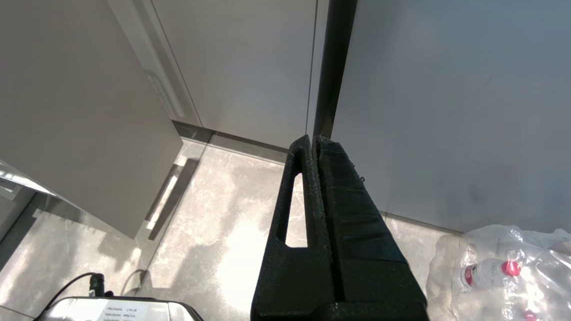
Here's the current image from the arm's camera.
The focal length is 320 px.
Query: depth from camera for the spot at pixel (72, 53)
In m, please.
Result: 0.502 m, roughly.
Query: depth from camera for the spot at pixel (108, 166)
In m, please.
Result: 0.647 m, roughly.
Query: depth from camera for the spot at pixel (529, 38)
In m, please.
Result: 0.365 m, roughly.
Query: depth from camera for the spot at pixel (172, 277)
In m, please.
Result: 0.825 m, roughly.
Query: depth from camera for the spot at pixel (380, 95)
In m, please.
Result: 0.517 m, roughly.
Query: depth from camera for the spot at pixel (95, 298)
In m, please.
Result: 0.609 m, roughly.
